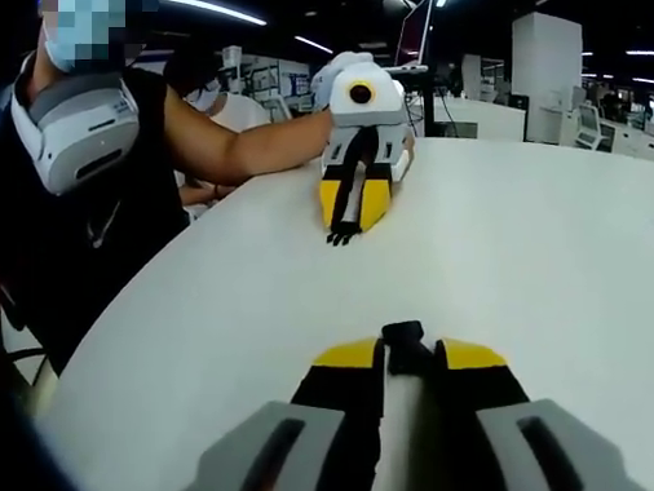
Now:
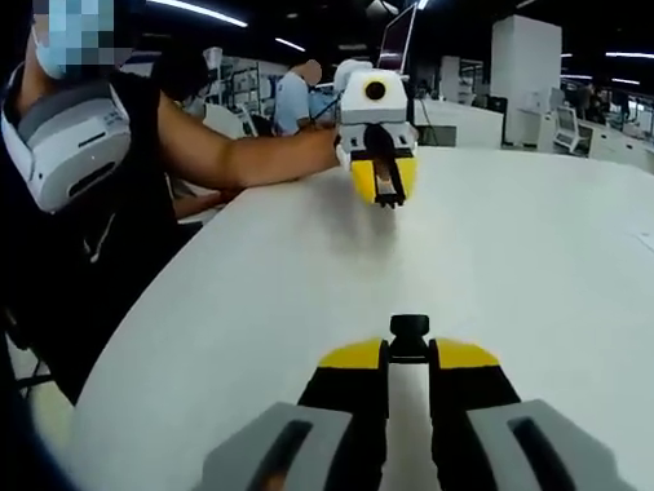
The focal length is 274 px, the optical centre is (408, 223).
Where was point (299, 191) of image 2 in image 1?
[309, 184]
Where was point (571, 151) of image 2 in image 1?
[593, 150]
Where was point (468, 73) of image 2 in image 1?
[489, 71]
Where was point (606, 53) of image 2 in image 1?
[626, 52]
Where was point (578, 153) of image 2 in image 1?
[599, 151]
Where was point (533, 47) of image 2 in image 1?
[553, 45]
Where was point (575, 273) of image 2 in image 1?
[598, 273]
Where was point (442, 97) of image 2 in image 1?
[464, 95]
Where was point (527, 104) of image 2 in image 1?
[549, 102]
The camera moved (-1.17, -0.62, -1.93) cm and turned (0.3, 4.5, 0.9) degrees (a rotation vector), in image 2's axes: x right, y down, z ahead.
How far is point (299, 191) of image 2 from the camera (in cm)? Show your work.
Same point in image 1: (309, 184)
Lens distortion: too large to triangulate
Estimated depth ≈ 39.0 cm
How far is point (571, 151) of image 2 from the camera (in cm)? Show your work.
Same point in image 1: (593, 150)
Lens distortion: too large to triangulate
Estimated depth ≈ 285.9 cm
